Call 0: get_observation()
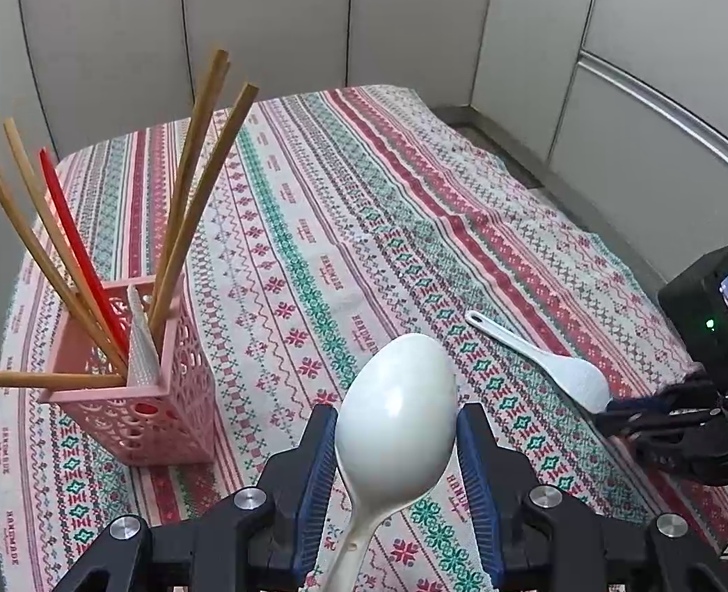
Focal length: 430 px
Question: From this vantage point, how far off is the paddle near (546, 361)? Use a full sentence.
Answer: The estimated depth of the paddle near (546, 361) from the camera is 31.4 centimeters.

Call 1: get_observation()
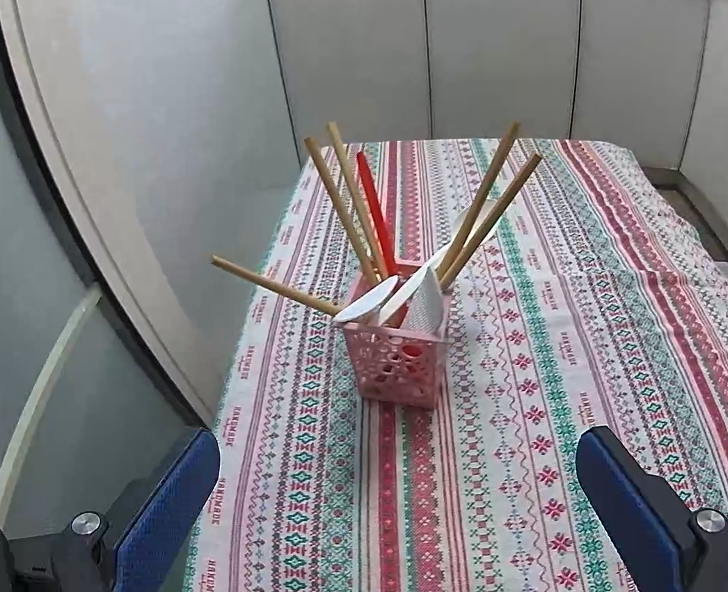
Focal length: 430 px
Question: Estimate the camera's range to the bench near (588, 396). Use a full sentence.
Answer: The camera sees the bench near (588, 396) at a depth of 33.9 centimeters.

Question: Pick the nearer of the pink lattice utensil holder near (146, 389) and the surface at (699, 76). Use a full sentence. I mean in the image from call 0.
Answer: Measured from the camera, the closer of the pink lattice utensil holder near (146, 389) and the surface at (699, 76) is the pink lattice utensil holder near (146, 389).

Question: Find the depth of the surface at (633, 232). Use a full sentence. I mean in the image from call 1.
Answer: The depth at the surface at (633, 232) is 49.7 centimeters.

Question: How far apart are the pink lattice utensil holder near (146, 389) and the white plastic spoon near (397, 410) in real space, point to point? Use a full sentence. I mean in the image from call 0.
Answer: Between the pink lattice utensil holder near (146, 389) and the white plastic spoon near (397, 410), the distance is 12.7 centimeters.

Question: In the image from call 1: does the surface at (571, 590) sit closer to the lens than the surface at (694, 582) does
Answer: No

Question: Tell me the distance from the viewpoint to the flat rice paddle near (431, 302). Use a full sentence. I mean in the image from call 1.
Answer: The flat rice paddle near (431, 302) is at a depth of 28.8 centimeters.

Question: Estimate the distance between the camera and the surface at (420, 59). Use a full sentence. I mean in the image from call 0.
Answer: As far as I can tell, the surface at (420, 59) is 107.6 centimeters from the camera.

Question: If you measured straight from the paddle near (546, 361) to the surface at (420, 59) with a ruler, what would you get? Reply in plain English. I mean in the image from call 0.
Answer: Straight-line distance, the paddle near (546, 361) to the surface at (420, 59): 105.2 centimeters.

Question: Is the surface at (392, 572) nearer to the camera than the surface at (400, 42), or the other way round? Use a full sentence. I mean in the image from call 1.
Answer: Of the surface at (400, 42) and the surface at (392, 572), the camera is closer to the surface at (392, 572).

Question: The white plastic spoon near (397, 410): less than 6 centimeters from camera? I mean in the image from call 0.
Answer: No

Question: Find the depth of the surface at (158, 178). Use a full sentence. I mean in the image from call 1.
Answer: The camera's distance to the surface at (158, 178) comes out to 59.7 centimeters.

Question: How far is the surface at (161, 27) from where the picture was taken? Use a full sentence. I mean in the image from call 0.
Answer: From the lens, the surface at (161, 27) is about 77.6 centimeters away.

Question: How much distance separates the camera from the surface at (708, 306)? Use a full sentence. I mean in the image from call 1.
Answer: The surface at (708, 306) has a depth from the camera of 38.3 centimeters.

